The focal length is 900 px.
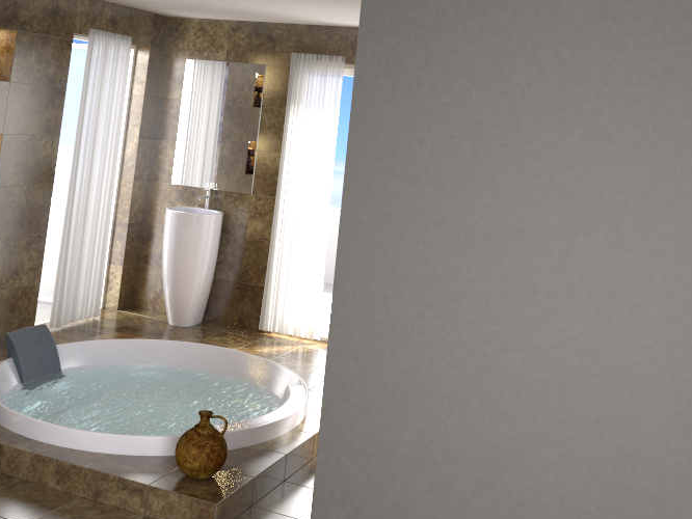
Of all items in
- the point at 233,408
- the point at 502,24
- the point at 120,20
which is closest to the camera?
the point at 502,24

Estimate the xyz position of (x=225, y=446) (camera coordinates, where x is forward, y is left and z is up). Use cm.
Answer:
(437, 53, -80)

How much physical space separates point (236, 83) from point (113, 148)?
1.12 meters

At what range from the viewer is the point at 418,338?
307cm

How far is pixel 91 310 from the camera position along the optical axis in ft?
24.4

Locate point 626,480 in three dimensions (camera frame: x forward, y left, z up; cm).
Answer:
(287, -82, -62)

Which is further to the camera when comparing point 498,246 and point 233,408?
point 233,408

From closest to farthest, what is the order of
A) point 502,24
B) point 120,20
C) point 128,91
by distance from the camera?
point 502,24, point 120,20, point 128,91

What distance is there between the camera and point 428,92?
296cm

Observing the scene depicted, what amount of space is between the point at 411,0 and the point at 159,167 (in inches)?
206

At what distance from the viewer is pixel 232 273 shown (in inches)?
302

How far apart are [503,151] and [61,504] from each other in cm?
259

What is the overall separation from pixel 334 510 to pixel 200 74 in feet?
16.7

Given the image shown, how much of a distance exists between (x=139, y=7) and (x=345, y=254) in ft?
15.8

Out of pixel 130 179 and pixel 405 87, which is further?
pixel 130 179

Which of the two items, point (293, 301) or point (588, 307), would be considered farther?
point (293, 301)

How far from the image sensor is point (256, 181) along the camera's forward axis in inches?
295

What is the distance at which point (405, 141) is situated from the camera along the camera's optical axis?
301 cm

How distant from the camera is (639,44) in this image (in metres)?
2.69

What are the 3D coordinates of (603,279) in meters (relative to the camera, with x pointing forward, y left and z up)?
(2.83, -0.78, -0.06)

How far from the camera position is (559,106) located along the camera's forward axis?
2.81 m

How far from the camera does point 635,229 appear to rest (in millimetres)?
2772

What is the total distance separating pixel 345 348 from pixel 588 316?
2.66ft
